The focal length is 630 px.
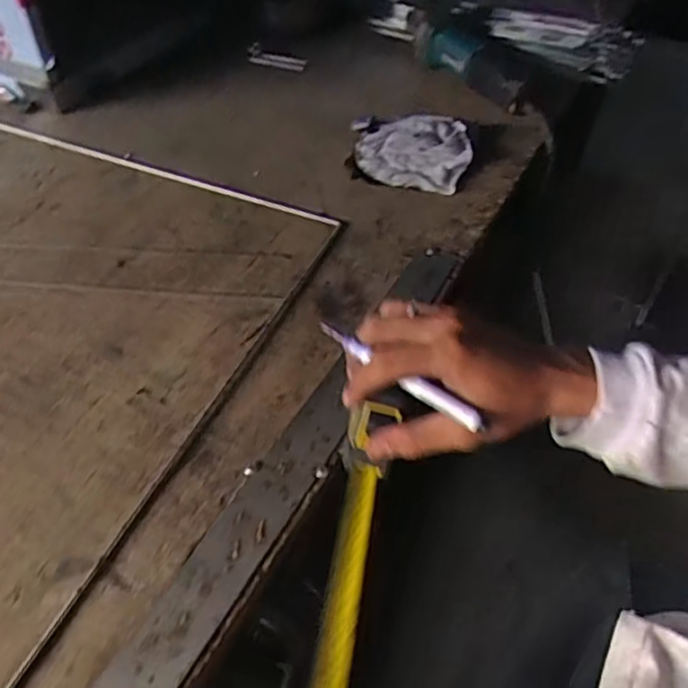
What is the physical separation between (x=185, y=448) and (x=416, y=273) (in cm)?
32.3

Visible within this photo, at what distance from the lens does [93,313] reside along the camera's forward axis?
621 mm

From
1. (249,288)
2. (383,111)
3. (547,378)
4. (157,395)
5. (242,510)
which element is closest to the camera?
(547,378)

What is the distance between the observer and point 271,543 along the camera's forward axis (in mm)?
468

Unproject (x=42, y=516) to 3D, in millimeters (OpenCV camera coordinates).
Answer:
(-228, 131, 475)

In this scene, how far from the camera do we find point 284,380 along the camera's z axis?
579 millimetres

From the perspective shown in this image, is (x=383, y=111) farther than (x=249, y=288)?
Yes

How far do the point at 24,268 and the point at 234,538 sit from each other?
390 mm

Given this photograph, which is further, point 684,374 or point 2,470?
point 2,470

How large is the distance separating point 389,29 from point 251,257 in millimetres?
678

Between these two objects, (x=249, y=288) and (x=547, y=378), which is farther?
(x=249, y=288)

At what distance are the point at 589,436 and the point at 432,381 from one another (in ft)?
0.395

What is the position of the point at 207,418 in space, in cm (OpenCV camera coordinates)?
(-11.8, 6.4, 54.2)

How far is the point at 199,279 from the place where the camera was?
2.184 feet

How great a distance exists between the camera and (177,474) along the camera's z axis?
0.507 m

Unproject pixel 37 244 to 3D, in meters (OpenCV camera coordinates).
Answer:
(-0.339, -0.110, 0.693)

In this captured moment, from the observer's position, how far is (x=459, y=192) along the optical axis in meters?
0.799

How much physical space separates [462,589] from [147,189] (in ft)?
1.935

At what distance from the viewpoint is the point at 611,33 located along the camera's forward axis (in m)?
1.117

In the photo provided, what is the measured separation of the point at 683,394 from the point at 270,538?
303mm

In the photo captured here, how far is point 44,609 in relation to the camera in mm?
429

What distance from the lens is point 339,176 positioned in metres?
0.806

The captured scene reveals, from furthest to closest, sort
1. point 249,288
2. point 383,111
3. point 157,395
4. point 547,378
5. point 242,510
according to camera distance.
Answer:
point 383,111 → point 249,288 → point 157,395 → point 242,510 → point 547,378
